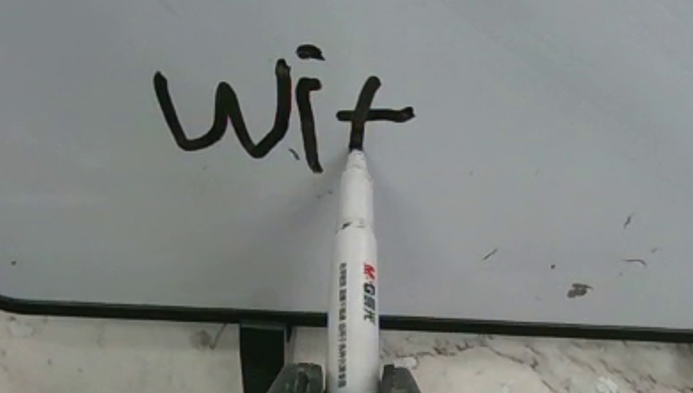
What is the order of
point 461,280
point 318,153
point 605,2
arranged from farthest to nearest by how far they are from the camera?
point 461,280
point 318,153
point 605,2

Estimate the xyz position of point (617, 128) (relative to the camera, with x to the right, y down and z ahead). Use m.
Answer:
(0.067, -0.016, 0.190)

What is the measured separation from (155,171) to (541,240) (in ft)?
0.343

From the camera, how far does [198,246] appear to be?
0.214 m

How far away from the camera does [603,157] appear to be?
19.5 centimetres

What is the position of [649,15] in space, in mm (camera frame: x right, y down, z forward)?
(67, -40, 173)

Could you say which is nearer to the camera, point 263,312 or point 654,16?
point 654,16

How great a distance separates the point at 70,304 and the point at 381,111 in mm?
110

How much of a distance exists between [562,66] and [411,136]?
0.128 feet

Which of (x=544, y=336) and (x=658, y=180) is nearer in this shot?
(x=658, y=180)

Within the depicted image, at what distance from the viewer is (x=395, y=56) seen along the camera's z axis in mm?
180

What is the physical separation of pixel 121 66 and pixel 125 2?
15mm

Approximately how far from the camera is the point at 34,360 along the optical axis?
245 mm

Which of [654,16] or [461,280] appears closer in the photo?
[654,16]

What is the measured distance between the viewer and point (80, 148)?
0.196 metres

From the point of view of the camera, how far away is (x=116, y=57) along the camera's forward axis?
18.1cm

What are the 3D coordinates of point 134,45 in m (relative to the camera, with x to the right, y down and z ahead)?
(-0.047, -0.033, 0.179)

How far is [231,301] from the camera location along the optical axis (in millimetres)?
226

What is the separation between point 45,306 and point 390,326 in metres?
0.102

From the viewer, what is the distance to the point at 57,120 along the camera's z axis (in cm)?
19.1

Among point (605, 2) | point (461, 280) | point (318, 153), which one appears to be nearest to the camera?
point (605, 2)

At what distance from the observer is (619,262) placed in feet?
0.708

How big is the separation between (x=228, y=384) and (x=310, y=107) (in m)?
0.104
